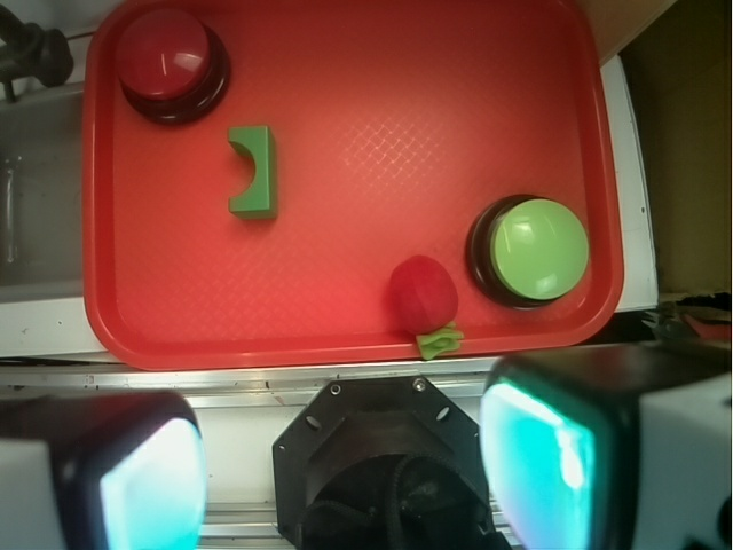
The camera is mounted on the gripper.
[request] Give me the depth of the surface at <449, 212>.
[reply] ~29.3 centimetres.
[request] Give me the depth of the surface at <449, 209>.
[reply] ~29.3 centimetres.
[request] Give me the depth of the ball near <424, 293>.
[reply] ~25.0 centimetres.
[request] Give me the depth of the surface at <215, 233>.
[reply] ~28.5 centimetres.
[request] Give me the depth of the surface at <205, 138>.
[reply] ~28.8 centimetres.
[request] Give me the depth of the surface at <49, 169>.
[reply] ~28.4 centimetres.
